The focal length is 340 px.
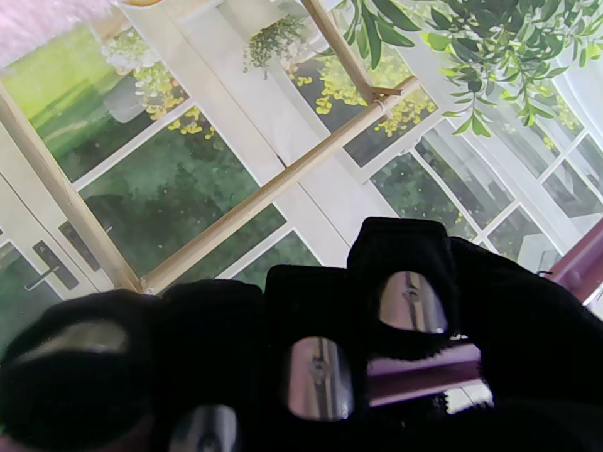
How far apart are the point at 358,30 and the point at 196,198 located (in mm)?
363

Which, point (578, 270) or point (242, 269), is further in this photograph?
point (242, 269)

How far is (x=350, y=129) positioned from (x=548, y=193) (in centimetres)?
42.2

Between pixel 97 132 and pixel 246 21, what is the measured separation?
0.869 ft

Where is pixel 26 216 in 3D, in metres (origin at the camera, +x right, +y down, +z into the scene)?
(-0.370, -0.013, 0.454)

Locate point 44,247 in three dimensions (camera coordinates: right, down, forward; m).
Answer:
(-0.348, 0.029, 0.459)

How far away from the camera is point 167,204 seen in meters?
0.48

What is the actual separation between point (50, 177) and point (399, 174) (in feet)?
1.43

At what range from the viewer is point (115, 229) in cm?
47.0

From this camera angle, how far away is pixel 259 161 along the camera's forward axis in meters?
0.49

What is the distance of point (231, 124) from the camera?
1.597 feet

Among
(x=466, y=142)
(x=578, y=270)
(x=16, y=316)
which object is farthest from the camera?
(x=466, y=142)

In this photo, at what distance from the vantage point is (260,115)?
0.49 metres

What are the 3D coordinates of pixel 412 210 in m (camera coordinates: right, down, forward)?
(0.168, -0.023, 0.520)

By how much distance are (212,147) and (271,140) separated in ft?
0.27

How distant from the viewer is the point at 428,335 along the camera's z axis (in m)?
0.08

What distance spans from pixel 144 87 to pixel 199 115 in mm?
82

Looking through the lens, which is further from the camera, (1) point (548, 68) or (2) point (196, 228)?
(1) point (548, 68)

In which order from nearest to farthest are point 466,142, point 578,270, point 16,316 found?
point 578,270 → point 16,316 → point 466,142

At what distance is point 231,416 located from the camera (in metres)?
0.06

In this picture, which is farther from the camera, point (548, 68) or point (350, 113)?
point (548, 68)

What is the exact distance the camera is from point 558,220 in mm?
548

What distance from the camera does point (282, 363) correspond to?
0.245 ft
